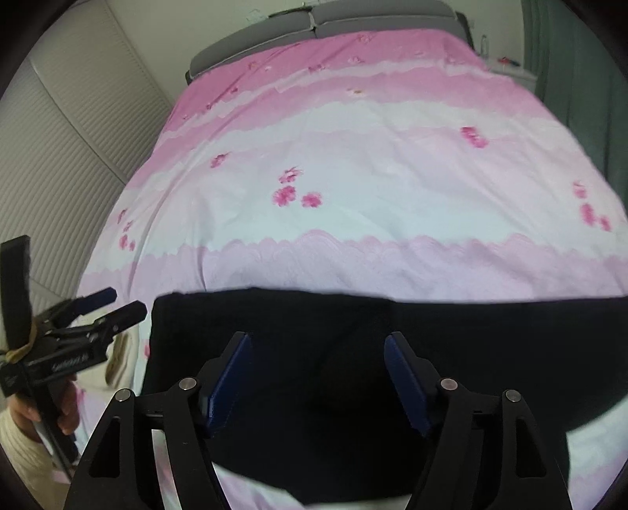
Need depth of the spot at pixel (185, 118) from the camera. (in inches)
34.0 in
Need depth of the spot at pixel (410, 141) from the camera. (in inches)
14.9 in
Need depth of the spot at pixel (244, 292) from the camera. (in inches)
13.1 in
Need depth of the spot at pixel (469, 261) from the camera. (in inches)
10.7 in
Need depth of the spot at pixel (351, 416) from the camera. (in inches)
9.2 in
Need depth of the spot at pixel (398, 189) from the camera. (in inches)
13.4 in
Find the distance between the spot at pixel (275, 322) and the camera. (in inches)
11.9 in
